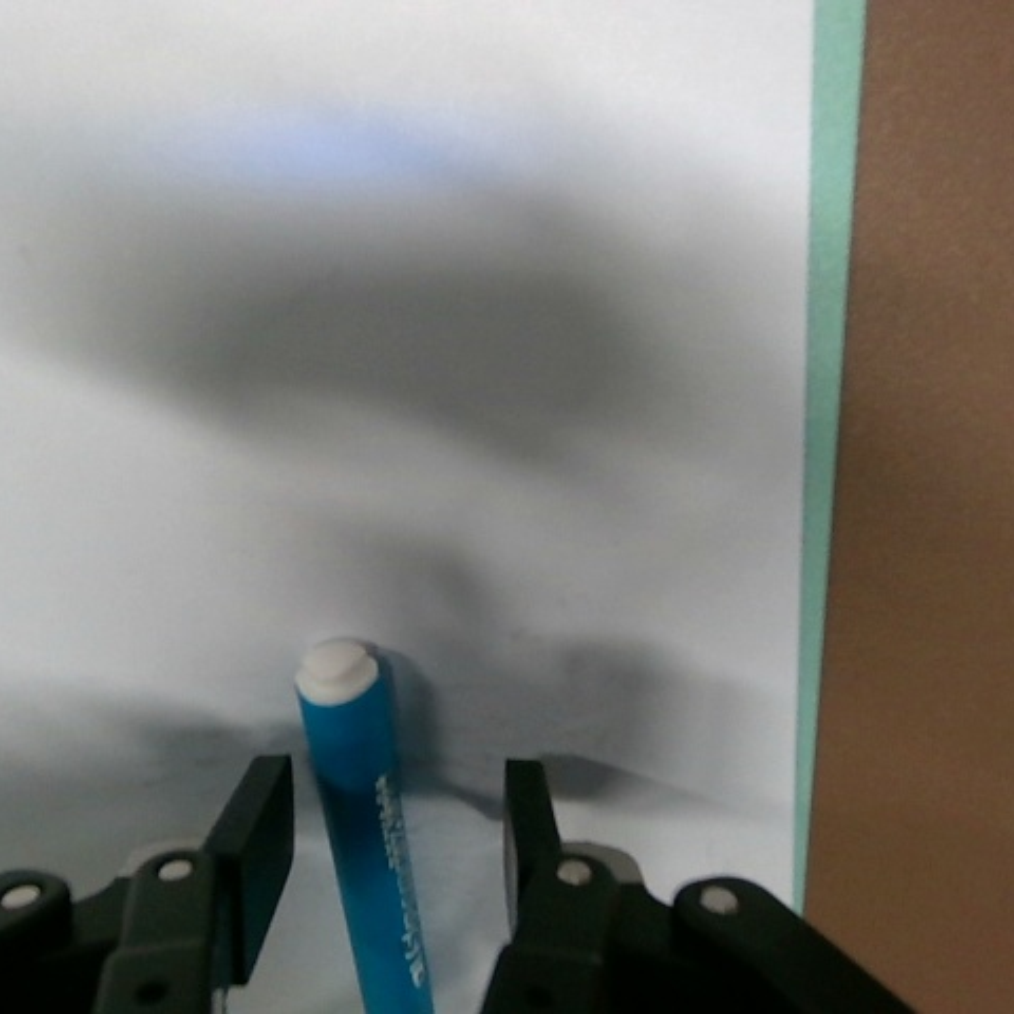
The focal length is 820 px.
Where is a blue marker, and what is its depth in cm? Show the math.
Pixel: (362, 824)
Edges: (328, 833), (404, 824)
Size in the image = sqrt((404 - 328)^2 + (833 - 824)^2) = 77 px
Physical size ≈ 1.4 cm
Depth = focal length * physical size / size in the image = 820 * 1.4 / 77 = 14.9 cm
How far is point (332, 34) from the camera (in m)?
0.12
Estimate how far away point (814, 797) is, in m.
0.17
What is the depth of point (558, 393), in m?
0.14
